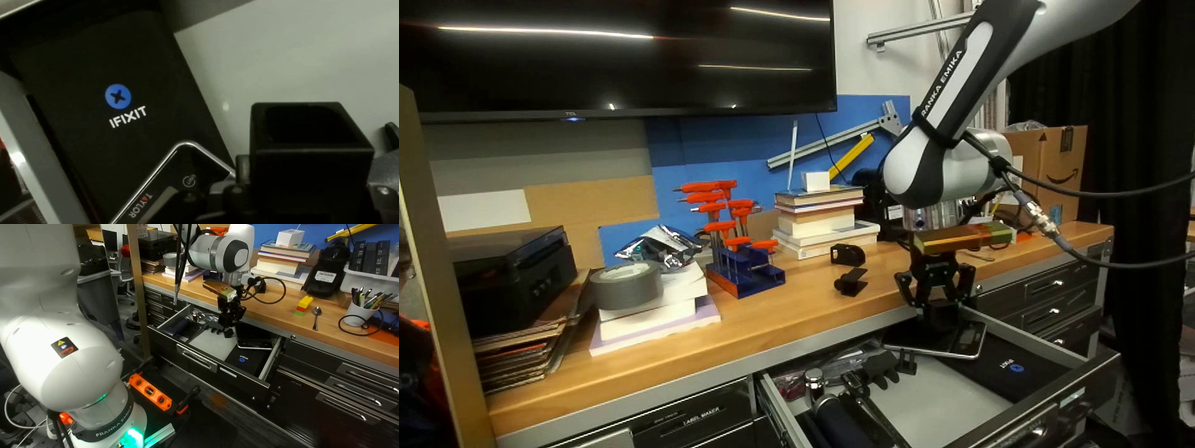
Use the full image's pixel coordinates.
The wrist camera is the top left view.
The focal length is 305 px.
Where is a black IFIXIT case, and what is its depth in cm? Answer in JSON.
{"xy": [94, 65], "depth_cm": 24.8}
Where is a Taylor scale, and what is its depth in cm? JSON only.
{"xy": [193, 165], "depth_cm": 25.9}
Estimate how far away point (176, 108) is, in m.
0.260
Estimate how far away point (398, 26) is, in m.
0.266
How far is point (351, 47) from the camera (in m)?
0.272
